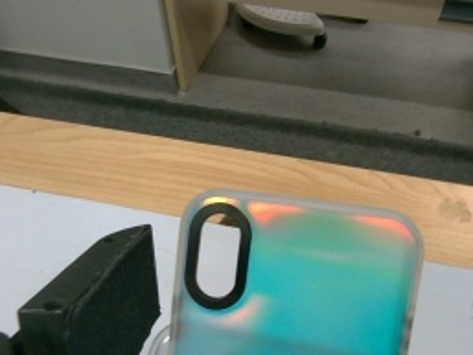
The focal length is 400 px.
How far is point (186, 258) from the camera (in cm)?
12.1
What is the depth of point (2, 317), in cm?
21.1
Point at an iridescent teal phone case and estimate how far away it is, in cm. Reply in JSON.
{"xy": [297, 322], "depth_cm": 11.9}
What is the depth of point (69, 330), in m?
0.06
